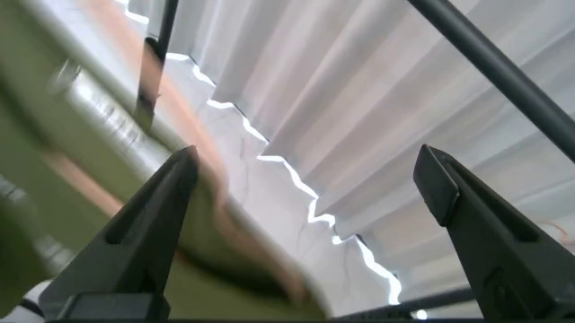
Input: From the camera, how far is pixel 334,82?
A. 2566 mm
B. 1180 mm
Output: B
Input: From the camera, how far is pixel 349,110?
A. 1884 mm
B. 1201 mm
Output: B
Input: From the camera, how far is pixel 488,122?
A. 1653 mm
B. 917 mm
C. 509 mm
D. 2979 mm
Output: B
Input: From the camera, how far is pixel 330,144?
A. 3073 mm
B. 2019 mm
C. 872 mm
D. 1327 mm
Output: D
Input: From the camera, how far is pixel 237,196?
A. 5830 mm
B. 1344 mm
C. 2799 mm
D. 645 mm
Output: B
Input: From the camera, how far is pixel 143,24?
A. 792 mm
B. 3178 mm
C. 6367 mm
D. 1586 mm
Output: D
